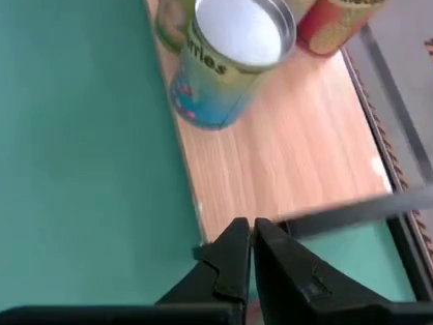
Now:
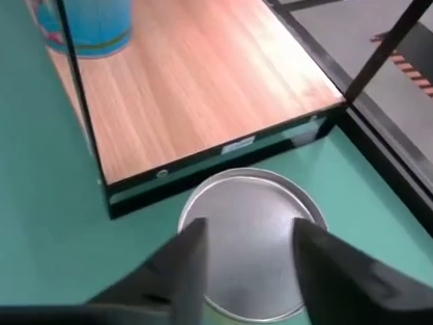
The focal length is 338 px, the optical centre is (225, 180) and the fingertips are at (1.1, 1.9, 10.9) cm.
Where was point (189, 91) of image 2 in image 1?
[278, 174]
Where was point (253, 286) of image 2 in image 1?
out of view
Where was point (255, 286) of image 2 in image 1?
out of view
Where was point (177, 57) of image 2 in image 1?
[275, 140]
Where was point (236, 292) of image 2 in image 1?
out of view
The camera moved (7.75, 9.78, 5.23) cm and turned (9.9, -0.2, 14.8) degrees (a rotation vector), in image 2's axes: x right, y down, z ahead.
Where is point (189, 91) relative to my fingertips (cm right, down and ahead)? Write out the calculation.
Same point in image 1: (278, 174)
Lens distortion: small
Without the rotation = (278, 174) rotated by (-9.9, 0.2, -14.8) degrees = (284, 218)
Shift in y = 218 − 91 = 127 px
Pixels from centre = 218 − 180 = 38 px
Depth = (focal length × move down − pixels from centre × move ahead) ÷ shift = (338 × 9.78 − 38 × 5.23) ÷ 127 = (3305.64 − 198.74) ÷ 127 = 3106.9 ÷ 127 = 24.5 cm
Right of the camera = (x − centre x) × depth ÷ focal length = (189 − 225) × 24.5 ÷ 338 = -2.6 cm
Down from the camera = (y − centre y) × depth ÷ focal length = (91 − 180) × 24.5 ÷ 338 = -6.5 cm
From the fingertips = (right, down, depth) − fingertips = (-2.6, -6.5, 24.5) − (1.1, 1.9, 10.9) = (-3.7, -8.4, 13.6) cm
Between the fingers? no
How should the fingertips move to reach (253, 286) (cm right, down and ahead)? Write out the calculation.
Same point in image 1: out of view, so can't triangulate
Depth ≈ 12.7 cm
Right of the camera = (x − centre x) × depth ÷ focal length = (253 − 225) × 12.7 ÷ 338 = 1.1 cm
Down from the camera = (y − centre y) × depth ÷ focal length = (286 − 180) × 12.7 ÷ 338 = 4.0 cm
From the fingertips = (right, down, depth) − fingertips = (1.1, 4.0, 12.7) − (1.1, 1.9, 10.9) = (0.0, 2.1, 1.8) cm
Between the fingers? no
